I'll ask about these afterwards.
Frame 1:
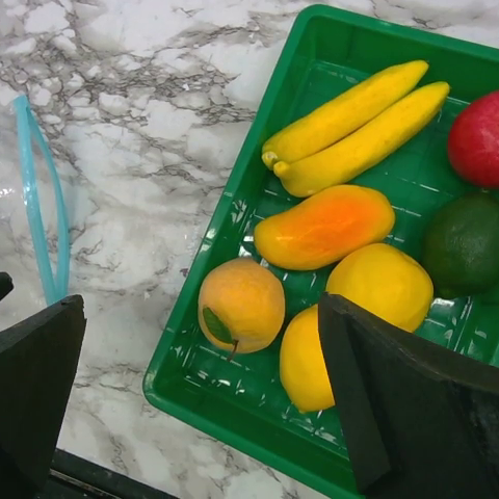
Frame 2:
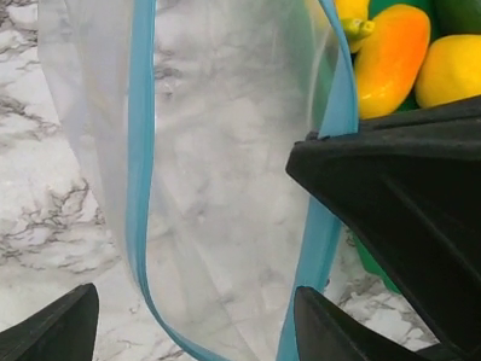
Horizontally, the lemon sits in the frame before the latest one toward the right.
